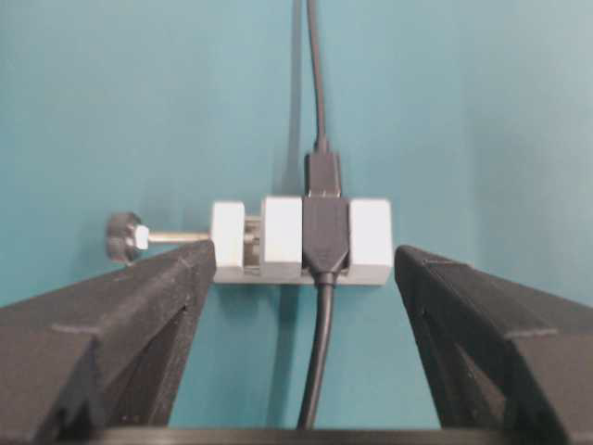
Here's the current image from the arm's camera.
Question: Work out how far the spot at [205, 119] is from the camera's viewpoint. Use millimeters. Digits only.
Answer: 256

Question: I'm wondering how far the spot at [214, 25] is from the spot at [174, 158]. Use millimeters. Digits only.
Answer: 74

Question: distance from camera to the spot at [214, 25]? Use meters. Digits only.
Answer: 0.279

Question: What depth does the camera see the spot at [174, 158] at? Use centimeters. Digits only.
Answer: 24.8

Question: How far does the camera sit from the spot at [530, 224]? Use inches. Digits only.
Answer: 9.4

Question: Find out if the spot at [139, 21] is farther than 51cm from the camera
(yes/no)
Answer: No.

